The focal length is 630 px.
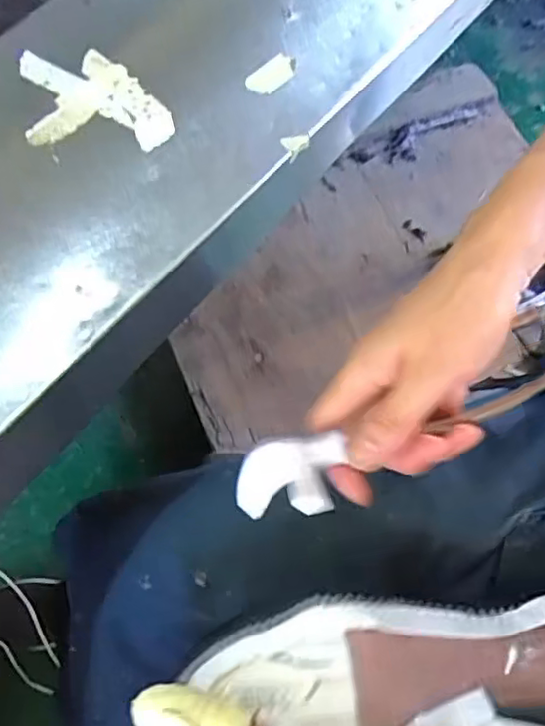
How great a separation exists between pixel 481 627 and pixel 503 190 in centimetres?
23.4

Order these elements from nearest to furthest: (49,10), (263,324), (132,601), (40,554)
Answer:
(132,601), (49,10), (40,554), (263,324)

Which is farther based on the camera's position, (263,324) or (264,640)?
(263,324)

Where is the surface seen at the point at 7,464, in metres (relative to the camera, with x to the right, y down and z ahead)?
(-0.145, 0.058, 0.332)

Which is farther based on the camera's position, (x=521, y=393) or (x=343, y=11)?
(x=343, y=11)

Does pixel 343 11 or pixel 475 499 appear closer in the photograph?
pixel 475 499

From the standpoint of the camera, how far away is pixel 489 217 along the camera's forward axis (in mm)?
344

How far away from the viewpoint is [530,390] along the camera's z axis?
373 millimetres

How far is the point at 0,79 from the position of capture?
426mm

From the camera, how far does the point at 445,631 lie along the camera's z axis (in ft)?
1.075

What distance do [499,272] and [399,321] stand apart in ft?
0.182

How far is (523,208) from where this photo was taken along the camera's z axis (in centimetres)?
34.2

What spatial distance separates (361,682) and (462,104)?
1162 mm

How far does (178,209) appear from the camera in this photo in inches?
15.35

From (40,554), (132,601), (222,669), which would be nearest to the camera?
(222,669)

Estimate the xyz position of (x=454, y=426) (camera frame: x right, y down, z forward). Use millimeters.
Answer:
(104, 39, 365)

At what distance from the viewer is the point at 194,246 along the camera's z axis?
15.00 inches

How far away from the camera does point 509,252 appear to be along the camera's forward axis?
337 millimetres

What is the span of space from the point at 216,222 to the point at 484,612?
10.74 inches

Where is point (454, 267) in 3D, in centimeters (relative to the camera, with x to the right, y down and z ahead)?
(9.6, -4.8, 34.6)

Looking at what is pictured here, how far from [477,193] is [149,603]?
99.1cm

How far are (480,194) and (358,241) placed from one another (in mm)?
244

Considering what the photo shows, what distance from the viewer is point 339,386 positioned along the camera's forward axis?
36.2cm
